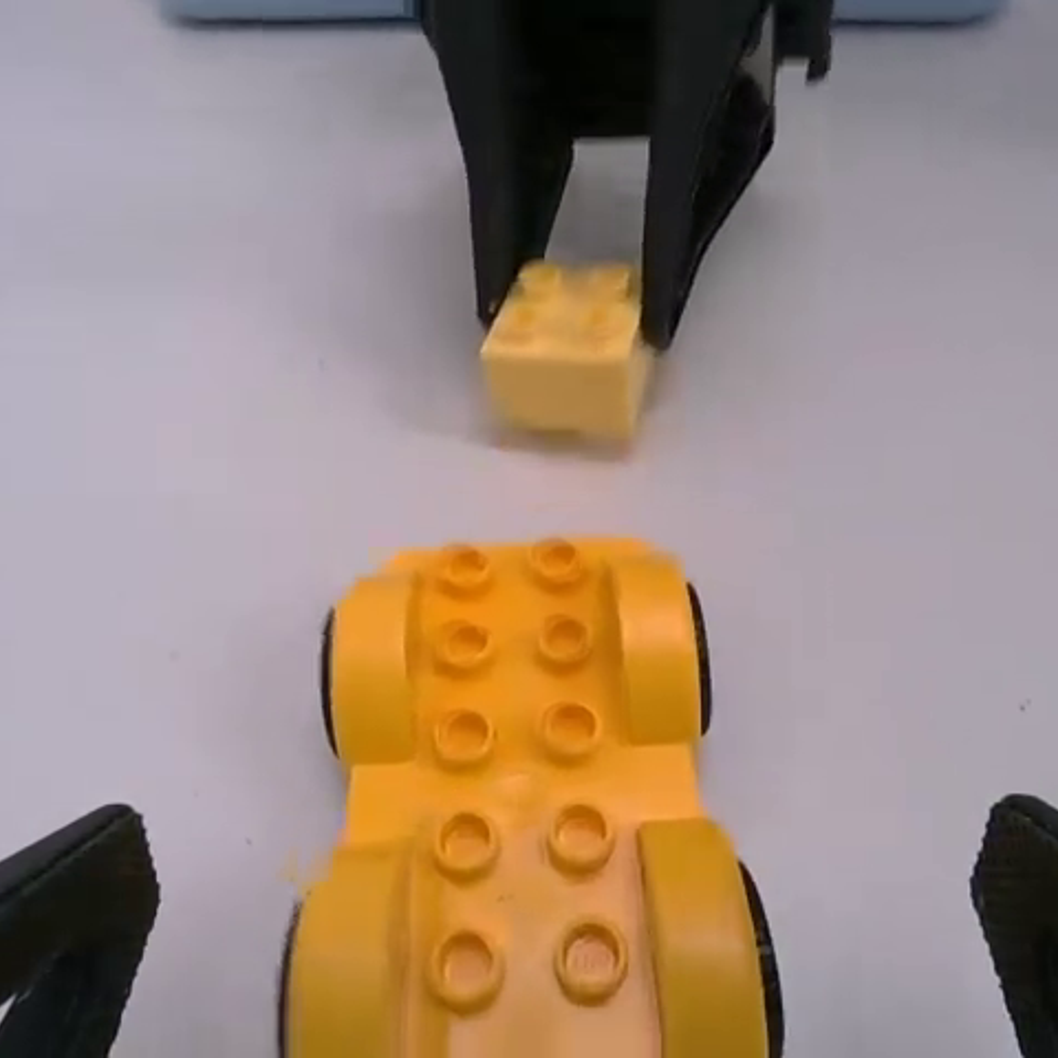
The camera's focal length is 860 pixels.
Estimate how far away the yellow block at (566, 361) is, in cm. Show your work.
True size ≈ 3.7 cm
Opposite edges: (555, 431), (581, 270)
Apparent size = sqrt((581 - 555)^2 + (431 - 270)^2) = 163 px
Depth = focal length * true size / apparent size = 860 * 3.7 / 163 = 19.5 cm
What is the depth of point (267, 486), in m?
0.198
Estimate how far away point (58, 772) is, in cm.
15.3
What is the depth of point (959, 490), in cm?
19.3
